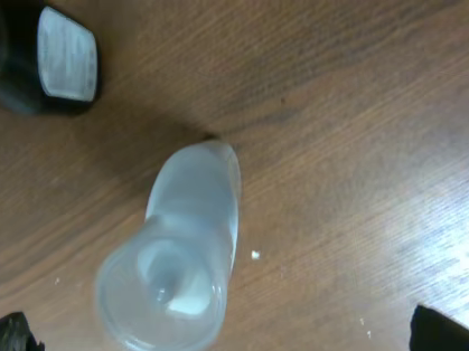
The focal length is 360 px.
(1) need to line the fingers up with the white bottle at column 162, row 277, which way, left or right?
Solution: Left
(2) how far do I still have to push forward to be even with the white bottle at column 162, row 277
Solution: About 0.5 cm
